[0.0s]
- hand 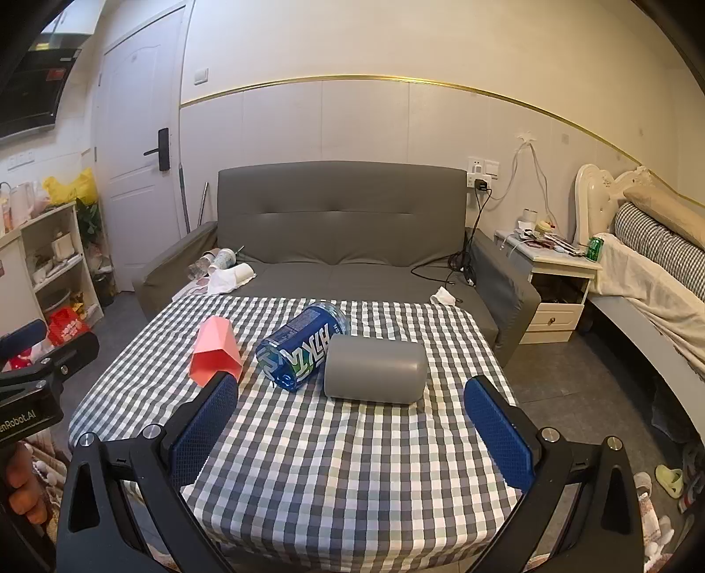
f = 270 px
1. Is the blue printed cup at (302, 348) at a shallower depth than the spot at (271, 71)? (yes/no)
Yes.
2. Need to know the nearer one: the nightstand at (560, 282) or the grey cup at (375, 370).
The grey cup.
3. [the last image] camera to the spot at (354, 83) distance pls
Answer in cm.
95.0cm.
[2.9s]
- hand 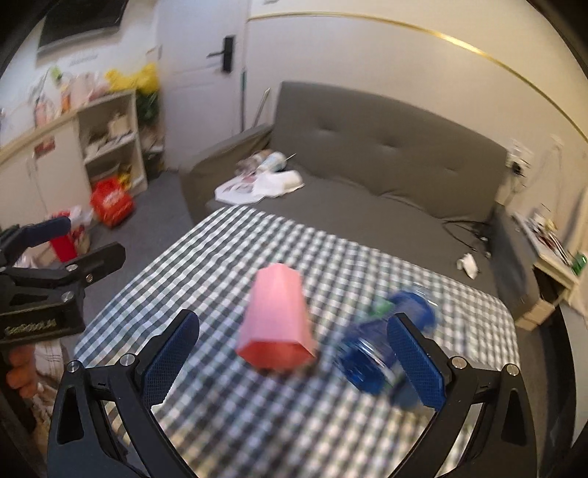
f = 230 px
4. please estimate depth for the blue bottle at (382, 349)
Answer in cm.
15.5cm.
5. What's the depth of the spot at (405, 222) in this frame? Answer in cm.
81.0cm.
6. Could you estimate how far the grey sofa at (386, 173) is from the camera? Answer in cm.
91.2cm.
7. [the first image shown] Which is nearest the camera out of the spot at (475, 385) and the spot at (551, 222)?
The spot at (475, 385).
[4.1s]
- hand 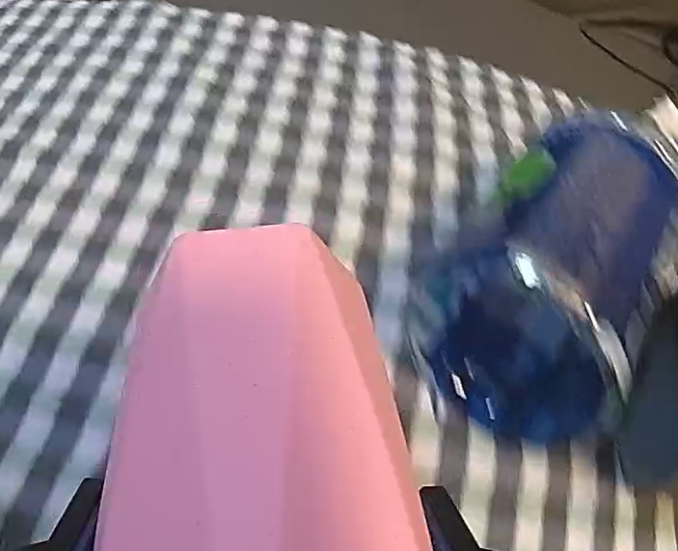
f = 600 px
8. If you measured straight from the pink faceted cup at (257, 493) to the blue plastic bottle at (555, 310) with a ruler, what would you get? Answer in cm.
8.3cm.
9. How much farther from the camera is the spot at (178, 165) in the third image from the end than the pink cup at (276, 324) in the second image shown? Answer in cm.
96.5cm.
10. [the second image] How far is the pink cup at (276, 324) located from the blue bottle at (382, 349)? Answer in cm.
8.8cm.
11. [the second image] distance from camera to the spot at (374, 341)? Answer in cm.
16.1cm.
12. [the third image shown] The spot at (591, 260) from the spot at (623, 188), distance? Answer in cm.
3.8cm.
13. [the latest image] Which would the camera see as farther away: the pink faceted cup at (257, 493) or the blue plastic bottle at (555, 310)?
The blue plastic bottle.
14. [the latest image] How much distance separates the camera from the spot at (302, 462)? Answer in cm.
8.7cm.
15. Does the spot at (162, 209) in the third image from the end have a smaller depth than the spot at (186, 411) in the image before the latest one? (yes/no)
No.
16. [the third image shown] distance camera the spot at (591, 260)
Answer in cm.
14.1cm.
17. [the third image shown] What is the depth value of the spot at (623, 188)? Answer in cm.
16.2cm.
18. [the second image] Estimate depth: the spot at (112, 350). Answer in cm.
17.5cm.
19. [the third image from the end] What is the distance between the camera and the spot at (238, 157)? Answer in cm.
112.8cm.
